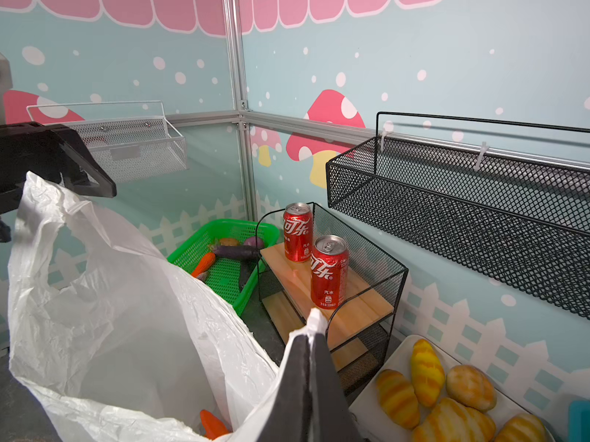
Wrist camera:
**Question:** What's the distance to the green basket at (226, 275) from the camera position? I need it in m.
**Answer:** 0.772m

**Question:** The carrot at (204, 263) — depth? I need it in m.
**Answer:** 0.788m

**Question:** Checking: how far is point (184, 108) from my camera right now? I need it in m.
**Answer:** 0.734m

**Question:** Compute the depth of the dark aubergine at (237, 251) in camera coordinates. I need it in m.
**Answer:** 0.782m

**Question:** Which is at less depth: point (140, 27) or point (409, 130)?
**Answer:** point (409, 130)

**Question:** How far from the camera would you say point (424, 130) is? I need it in m.
**Answer:** 0.437m

